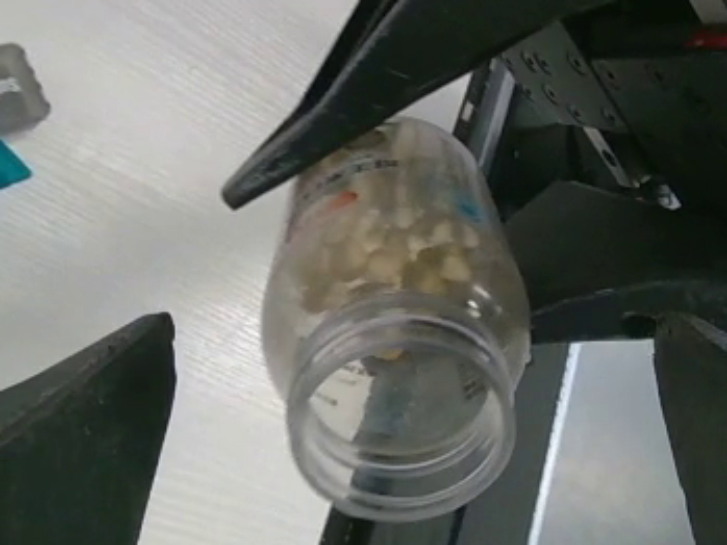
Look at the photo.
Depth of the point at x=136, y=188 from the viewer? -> approximately 441 mm
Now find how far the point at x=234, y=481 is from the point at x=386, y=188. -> approximately 322 mm
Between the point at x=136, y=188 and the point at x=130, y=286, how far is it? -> approximately 53 mm
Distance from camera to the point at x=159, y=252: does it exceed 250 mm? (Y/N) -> Y
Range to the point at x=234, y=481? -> approximately 447 mm
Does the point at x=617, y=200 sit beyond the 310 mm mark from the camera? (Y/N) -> N
